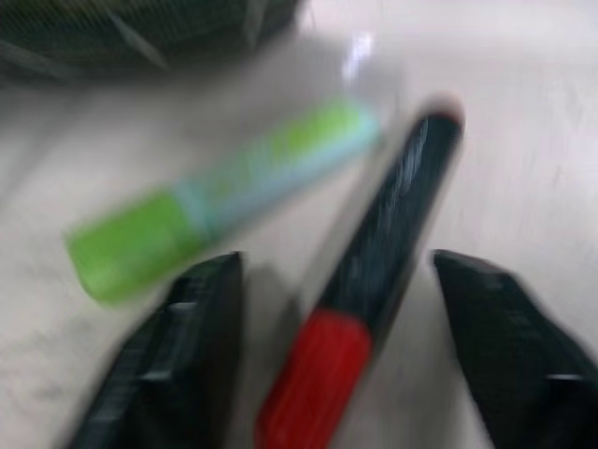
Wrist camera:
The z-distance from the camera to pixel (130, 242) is 4.0 inches.
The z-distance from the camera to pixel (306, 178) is 4.7 inches.
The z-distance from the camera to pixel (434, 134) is 4.5 inches.
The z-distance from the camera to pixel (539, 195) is 4.5 inches.
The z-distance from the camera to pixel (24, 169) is 5.4 inches.
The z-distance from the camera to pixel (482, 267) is 3.3 inches.
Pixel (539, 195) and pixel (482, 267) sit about 1.9 inches from each other.
